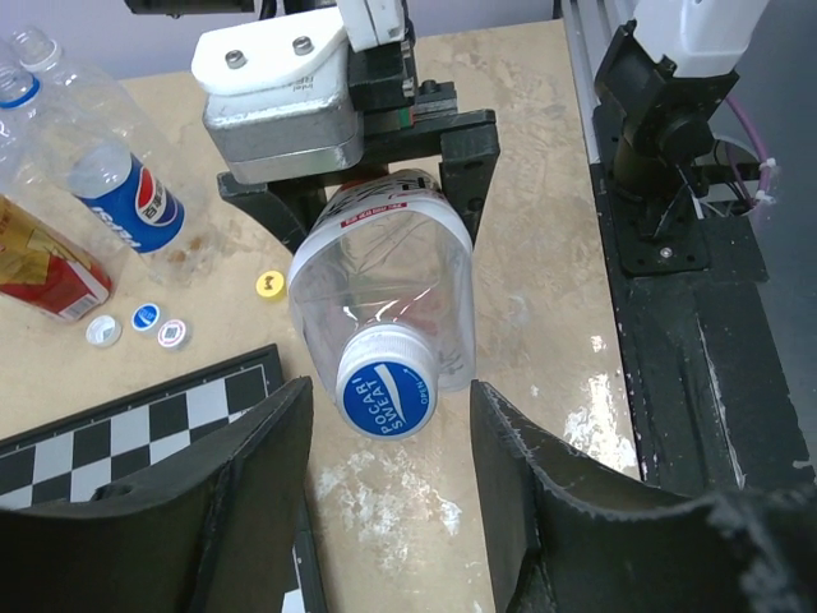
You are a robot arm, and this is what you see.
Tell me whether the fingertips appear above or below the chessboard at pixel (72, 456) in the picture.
In the picture, the fingertips are above the chessboard at pixel (72, 456).
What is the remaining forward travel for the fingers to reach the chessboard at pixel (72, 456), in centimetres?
About 11cm, forward only.
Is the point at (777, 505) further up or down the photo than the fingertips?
In the photo, the point at (777, 505) appears further down.
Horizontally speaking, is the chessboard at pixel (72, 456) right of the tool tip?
No
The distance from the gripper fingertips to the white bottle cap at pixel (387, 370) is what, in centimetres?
1cm away.
